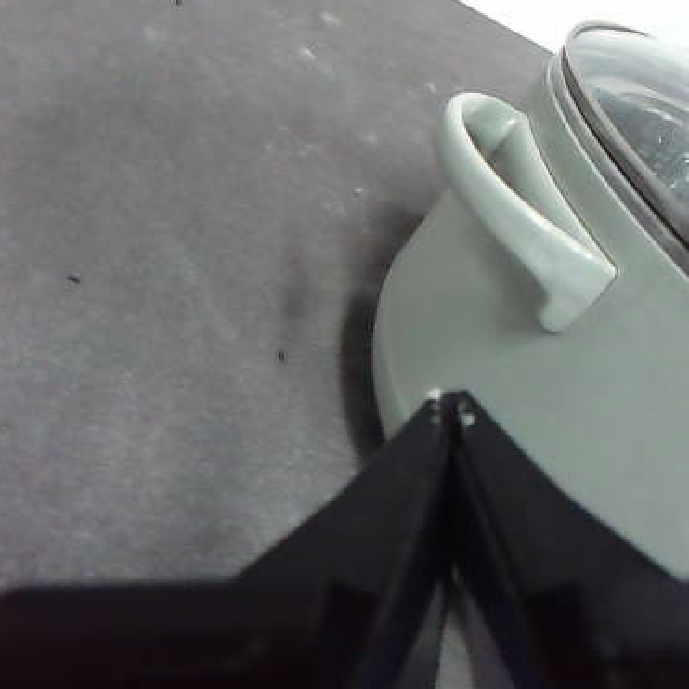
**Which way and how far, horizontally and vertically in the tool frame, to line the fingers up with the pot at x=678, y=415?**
2.1 inches right / 1.3 inches down

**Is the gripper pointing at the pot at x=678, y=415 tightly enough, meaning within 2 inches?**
nope

